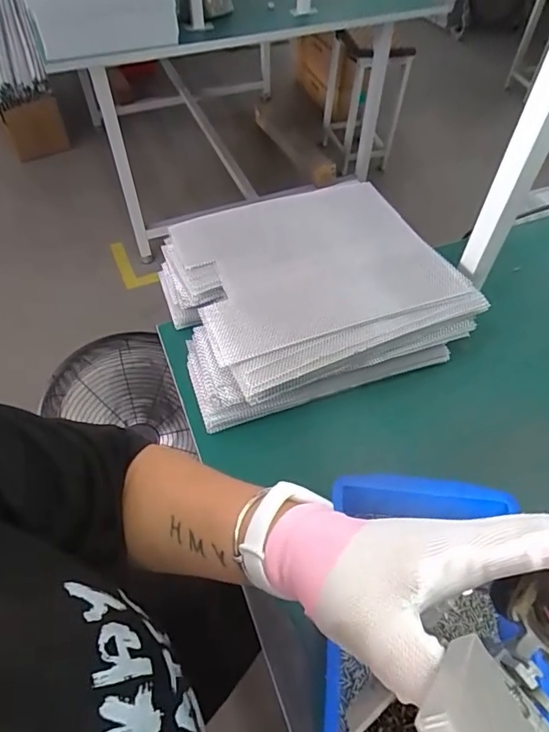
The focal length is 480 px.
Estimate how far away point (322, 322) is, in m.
0.622
